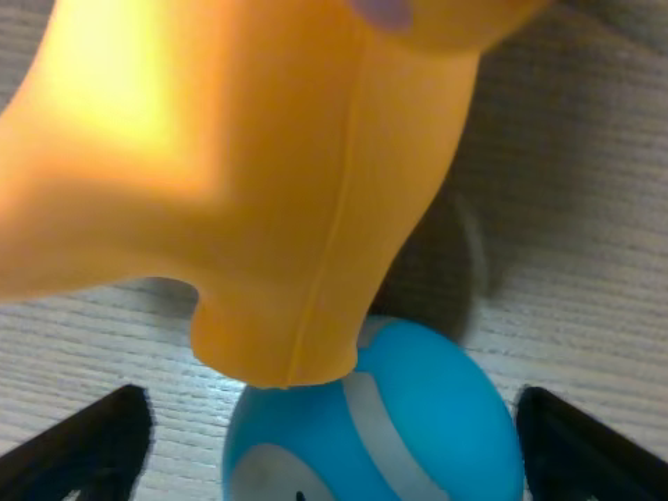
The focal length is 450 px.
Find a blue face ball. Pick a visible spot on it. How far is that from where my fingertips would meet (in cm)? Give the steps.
Where the fingertips would meet: at (323, 411), depth ≈ 9.5 cm
Blue face ball: at (397, 433), depth ≈ 6.7 cm
Forward = object depth - fingertip depth = 6.7 - 9.5 = -2.8 cm
Right of the fingertips ≈ 1.1 cm
Down from the fingertips ≈ -0.6 cm
Distance = √(forward² + right² + down²) = √((-2.8)² + 1.1² + (-0.6)²) = 3.1 cm
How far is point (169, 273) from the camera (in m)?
0.06
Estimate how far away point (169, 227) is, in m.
0.05
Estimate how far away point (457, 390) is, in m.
0.08
